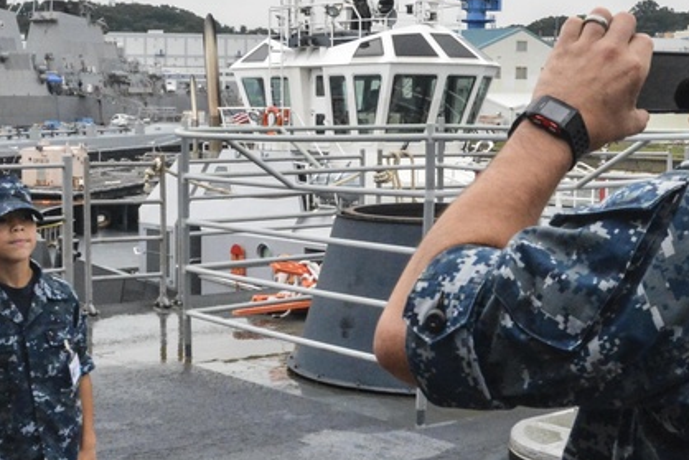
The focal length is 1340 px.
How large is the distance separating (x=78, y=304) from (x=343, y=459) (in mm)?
2330

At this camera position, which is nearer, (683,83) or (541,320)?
(541,320)

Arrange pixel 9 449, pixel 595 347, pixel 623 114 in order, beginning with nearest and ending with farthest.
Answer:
pixel 595 347, pixel 623 114, pixel 9 449

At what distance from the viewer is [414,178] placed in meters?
16.9

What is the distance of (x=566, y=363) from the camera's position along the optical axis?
3.76 ft

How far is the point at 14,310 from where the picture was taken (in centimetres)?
380

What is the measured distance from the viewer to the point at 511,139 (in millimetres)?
1371

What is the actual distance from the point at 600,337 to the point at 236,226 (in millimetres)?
7424

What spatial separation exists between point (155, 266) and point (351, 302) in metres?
15.1

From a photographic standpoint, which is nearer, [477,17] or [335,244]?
[335,244]

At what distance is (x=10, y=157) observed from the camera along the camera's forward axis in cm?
4799

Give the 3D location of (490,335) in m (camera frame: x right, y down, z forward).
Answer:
(0.13, 0.09, 1.17)

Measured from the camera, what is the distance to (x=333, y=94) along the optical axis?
70.9 ft

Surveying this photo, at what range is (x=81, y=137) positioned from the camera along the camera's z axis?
5936 centimetres

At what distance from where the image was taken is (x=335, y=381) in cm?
753

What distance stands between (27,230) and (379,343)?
2713 mm

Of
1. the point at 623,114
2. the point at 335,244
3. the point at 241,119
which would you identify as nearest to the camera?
the point at 623,114

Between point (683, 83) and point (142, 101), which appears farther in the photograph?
point (142, 101)

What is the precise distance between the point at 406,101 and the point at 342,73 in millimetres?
1137

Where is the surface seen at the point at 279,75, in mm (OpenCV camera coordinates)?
(-1103, -2631, 23077)

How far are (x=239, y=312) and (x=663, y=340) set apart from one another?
386 inches

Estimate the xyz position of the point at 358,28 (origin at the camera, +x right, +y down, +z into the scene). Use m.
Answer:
(0.25, -3.50, 23.64)

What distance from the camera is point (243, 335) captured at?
949 cm
